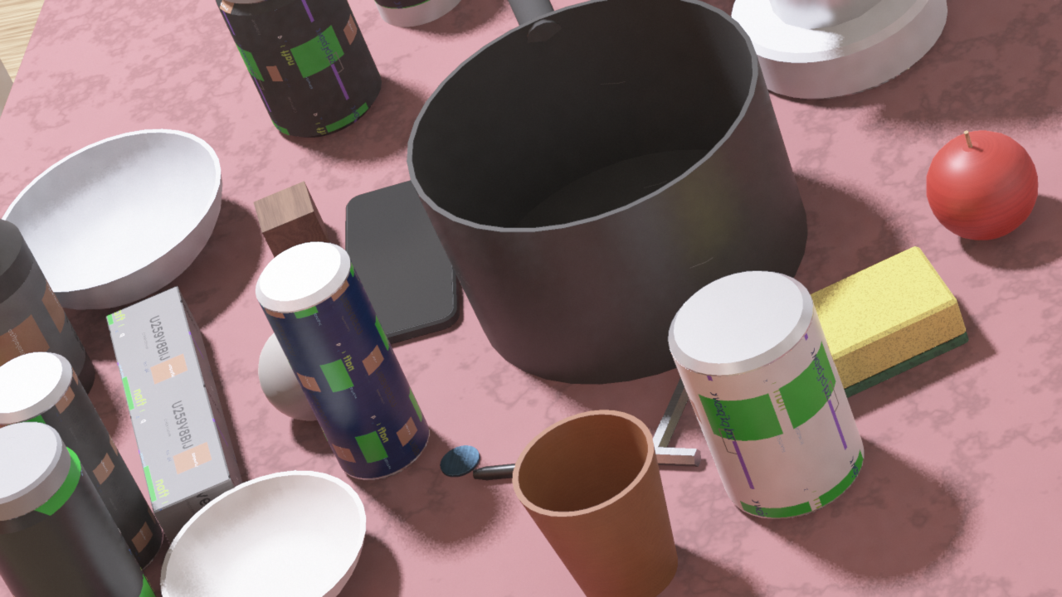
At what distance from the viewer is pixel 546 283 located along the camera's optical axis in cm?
170.1

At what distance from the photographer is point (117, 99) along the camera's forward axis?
2116 mm

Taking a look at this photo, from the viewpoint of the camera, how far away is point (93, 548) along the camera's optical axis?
163.9cm

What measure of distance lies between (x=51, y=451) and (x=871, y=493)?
414 millimetres

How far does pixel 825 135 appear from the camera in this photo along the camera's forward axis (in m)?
1.85

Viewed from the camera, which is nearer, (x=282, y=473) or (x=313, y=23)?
(x=282, y=473)

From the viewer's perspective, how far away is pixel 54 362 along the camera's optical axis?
1689 mm

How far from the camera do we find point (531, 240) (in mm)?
1680

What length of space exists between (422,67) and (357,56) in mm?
57

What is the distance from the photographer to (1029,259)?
171.3 centimetres

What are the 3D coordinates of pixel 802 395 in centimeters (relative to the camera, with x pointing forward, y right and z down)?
(157.4, 13.3, 4.7)

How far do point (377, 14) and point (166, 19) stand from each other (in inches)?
6.53

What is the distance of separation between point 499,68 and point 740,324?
1.027ft

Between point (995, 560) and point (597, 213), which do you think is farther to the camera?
point (597, 213)

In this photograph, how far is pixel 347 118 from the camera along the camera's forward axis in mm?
1997

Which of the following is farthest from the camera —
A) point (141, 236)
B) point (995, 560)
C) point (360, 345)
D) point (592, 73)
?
point (141, 236)

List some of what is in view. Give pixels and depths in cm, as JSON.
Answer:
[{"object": "cup", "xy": [590, 477], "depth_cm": 162.7}, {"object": "bowl", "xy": [120, 215], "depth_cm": 200.0}]

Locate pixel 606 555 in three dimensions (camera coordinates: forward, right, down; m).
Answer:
(1.580, 0.037, 0.127)
